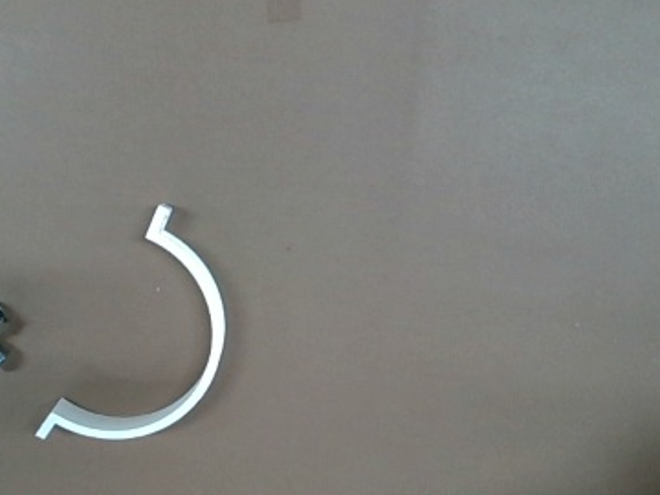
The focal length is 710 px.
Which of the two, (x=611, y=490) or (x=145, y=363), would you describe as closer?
(x=145, y=363)

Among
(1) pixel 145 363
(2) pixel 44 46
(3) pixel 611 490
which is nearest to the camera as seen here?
(2) pixel 44 46

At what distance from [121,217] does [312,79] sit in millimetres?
166

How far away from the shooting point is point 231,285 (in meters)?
0.51

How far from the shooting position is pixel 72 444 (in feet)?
1.69

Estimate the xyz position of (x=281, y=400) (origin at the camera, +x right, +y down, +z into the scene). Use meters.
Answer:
(-0.037, 0.114, 0.526)

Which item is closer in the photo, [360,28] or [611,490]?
[360,28]

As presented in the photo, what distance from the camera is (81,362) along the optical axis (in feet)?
1.67

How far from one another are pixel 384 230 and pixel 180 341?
0.553 feet

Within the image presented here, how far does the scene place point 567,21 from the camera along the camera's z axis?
0.51 metres

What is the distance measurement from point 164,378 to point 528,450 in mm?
277

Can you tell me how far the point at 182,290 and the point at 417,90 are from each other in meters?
0.22

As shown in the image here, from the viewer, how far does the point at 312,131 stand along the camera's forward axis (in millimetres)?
503

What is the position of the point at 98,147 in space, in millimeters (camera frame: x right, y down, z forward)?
(-165, -71, 490)

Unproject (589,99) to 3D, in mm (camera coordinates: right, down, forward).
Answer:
(178, -103, 517)

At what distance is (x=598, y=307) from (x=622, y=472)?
0.423ft

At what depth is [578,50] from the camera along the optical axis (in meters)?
0.51

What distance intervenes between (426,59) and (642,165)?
0.560 feet

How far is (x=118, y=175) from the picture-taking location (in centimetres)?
49.4

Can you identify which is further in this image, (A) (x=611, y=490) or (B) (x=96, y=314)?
(A) (x=611, y=490)

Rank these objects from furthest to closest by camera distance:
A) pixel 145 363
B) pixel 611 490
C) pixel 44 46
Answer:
pixel 611 490 → pixel 145 363 → pixel 44 46

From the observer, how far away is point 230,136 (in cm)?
49.8

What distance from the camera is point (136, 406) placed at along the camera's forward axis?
0.52 meters
